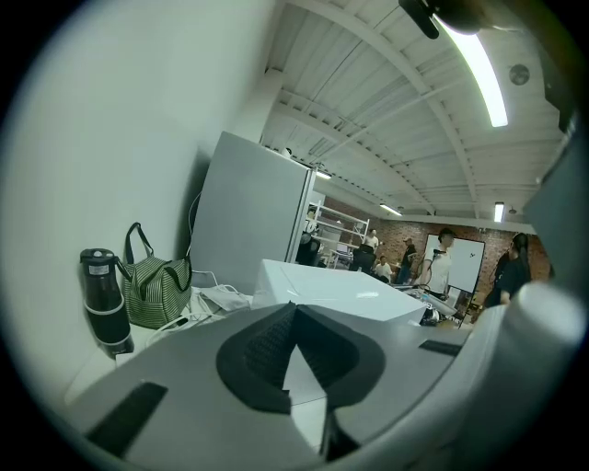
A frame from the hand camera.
farther one between the spot at pixel 310,260 and the spot at pixel 204,293: The spot at pixel 310,260
depth to the spot at pixel 336,166: 3.64 meters
distance camera to the spot at pixel 241,236: 0.70 meters
depth at the spot at pixel 415,153: 1.99 meters
the spot at pixel 384,171 to the spot at pixel 227,149 depth separation: 2.25 meters
estimated 3D distance, the spot at pixel 204,293 to the spot at pixel 415,153: 3.67 meters
